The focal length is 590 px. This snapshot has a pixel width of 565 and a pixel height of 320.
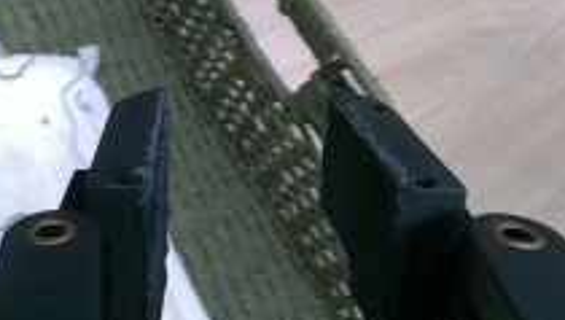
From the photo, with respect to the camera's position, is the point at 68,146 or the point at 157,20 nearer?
the point at 68,146

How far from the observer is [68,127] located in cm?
25.0

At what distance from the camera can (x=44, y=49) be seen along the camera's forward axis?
0.285m

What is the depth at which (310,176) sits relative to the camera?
10.53 inches

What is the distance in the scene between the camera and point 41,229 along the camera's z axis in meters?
0.069

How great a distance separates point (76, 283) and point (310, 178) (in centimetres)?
21.1

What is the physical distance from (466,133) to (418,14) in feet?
0.310

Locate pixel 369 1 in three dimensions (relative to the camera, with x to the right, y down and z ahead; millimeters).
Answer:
(61, -112, 416)

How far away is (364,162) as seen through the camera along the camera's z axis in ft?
0.293

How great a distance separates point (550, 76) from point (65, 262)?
0.469 meters

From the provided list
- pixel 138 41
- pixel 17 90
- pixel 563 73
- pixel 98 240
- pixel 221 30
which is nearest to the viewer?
pixel 98 240

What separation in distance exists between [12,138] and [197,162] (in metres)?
0.096

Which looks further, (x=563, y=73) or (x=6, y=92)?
(x=563, y=73)

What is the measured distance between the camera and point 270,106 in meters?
0.269

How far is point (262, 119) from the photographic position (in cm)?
27.8

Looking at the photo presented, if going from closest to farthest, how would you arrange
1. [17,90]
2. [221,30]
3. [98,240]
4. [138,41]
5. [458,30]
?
[98,240] < [17,90] < [221,30] < [138,41] < [458,30]

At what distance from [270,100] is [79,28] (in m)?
0.116

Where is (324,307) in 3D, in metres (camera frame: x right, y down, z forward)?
(0.019, 0.072, 0.300)

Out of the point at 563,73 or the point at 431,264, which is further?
the point at 563,73

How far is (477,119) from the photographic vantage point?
414mm

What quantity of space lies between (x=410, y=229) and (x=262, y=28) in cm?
29.9

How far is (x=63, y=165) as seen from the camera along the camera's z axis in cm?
24.6

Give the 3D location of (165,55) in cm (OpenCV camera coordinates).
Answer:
(-6.5, -5.8, 31.6)
